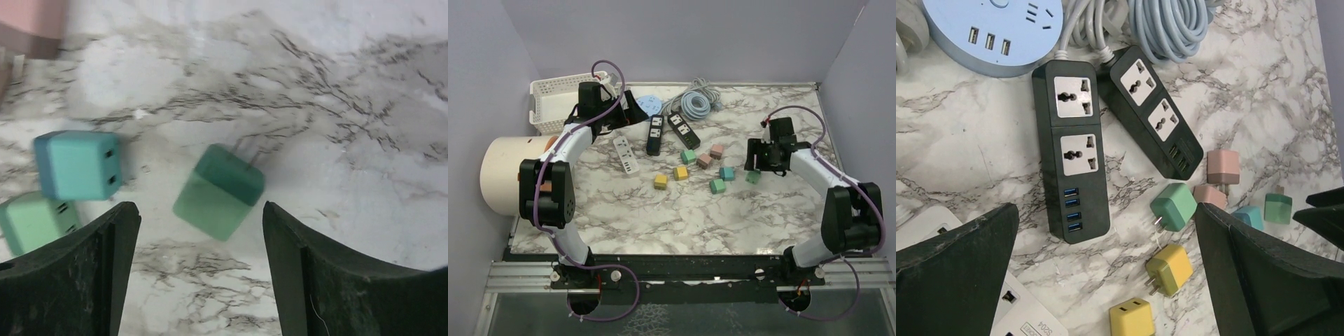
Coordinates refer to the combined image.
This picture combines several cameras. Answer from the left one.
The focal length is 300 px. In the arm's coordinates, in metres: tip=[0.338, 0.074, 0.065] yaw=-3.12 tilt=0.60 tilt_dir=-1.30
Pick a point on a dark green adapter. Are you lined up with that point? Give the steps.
Dark green adapter: pixel (219, 190)
Spot straight below the gripper: (208, 189)
Error right in the image ≈ 0.006 m
Error up in the image ≈ -0.001 m
Image right, in the arm's axes = (cos(yaw), sin(yaw)) = (cos(-3.12), sin(-3.12)) = (-1.000, -0.022)
Image up, in the arm's axes = (-sin(yaw), cos(yaw)) = (0.022, -1.000)
Move = error right × image right + error up × image up = 0.006 × (-1.000, -0.022) + (-0.001) × (0.022, -1.000) = (-0.006, 0.001) m
Goal = tip + move = (0.338, 0.074) + (-0.006, 0.001) = (0.332, 0.075) m
Distance to move = √((-0.006)² + 0.001²) = 0.006 m
Lined up (within 0.02 m)? 0.006 < 0.02, so yes
